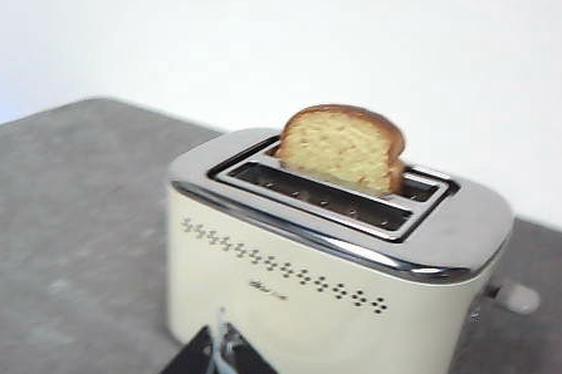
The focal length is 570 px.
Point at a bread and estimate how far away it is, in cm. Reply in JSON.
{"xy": [338, 143], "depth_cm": 44.5}
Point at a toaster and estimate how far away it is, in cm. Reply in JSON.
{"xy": [355, 288], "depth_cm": 36.2}
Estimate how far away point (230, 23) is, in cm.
90.5
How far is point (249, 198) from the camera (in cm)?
40.5
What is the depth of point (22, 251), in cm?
66.3
